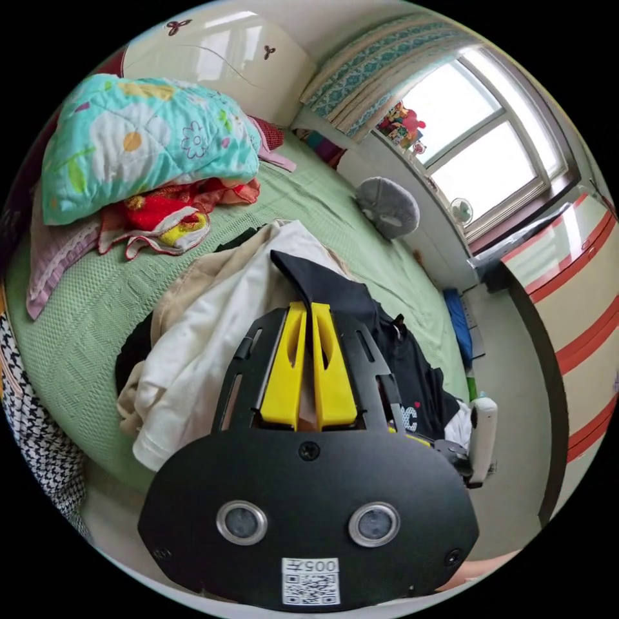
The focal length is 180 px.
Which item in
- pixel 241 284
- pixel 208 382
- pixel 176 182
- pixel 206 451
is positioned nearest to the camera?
pixel 206 451

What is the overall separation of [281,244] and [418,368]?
0.601 meters

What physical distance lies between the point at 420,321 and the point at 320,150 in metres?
1.355

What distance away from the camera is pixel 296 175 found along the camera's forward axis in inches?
25.97

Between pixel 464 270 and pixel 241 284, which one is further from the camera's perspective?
pixel 464 270

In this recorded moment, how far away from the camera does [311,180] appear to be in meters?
0.727

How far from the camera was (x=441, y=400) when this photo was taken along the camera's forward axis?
51.6 centimetres

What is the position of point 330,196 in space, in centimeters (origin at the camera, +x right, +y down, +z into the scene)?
(8.6, -55.6, 75.7)

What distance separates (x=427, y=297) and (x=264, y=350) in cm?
124.4

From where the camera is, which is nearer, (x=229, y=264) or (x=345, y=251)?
(x=229, y=264)

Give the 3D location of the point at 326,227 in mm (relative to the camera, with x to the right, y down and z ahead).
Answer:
(50, -301, 587)

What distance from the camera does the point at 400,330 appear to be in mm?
530

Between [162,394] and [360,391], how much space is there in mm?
106

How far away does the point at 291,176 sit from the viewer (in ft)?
2.049

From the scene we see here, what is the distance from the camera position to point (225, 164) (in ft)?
0.824

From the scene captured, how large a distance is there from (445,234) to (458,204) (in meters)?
0.327

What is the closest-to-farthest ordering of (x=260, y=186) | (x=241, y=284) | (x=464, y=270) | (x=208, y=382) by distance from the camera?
(x=208, y=382) < (x=241, y=284) < (x=260, y=186) < (x=464, y=270)

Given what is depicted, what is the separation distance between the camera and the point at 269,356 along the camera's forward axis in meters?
0.083

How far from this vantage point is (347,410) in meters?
0.064

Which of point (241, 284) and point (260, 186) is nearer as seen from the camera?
point (241, 284)

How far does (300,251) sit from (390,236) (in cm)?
102.6

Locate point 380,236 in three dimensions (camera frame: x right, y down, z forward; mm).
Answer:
(402, -453, 968)

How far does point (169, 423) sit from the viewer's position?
0.073 m
